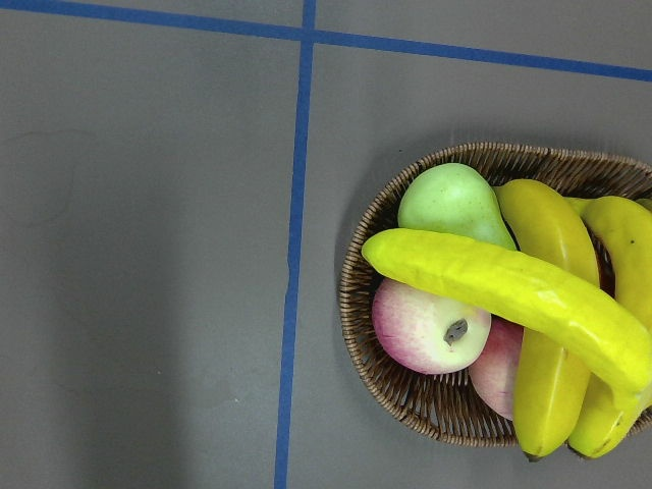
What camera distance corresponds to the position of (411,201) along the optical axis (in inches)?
12.96

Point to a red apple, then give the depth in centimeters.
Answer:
(422,327), 31.3 centimeters

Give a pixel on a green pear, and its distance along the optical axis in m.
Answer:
[453,204], 0.316 m

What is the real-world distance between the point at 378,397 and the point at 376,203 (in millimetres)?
144

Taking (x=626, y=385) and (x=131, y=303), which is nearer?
(x=626, y=385)

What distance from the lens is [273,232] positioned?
0.38 meters

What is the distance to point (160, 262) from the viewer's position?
0.36 meters

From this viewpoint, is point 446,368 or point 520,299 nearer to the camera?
point 520,299

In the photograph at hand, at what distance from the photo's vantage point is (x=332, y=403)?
38.8 cm

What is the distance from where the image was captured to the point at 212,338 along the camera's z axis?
0.37m

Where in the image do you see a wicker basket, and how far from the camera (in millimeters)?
[408, 392], 368 millimeters

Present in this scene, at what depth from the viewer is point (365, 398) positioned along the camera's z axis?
1.284ft

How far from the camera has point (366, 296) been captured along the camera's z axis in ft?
1.21

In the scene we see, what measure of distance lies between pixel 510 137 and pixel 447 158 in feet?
0.28

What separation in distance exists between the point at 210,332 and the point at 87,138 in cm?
17.5

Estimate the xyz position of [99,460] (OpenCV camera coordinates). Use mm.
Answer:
(-177, 170, 364)

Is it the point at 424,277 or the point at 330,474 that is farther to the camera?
the point at 330,474

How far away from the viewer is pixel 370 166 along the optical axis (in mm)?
384

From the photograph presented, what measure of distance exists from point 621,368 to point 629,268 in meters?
0.10

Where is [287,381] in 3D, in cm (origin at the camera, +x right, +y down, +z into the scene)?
(-3.1, 11.3, 38.3)

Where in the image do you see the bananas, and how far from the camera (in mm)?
[490,284], 268 mm
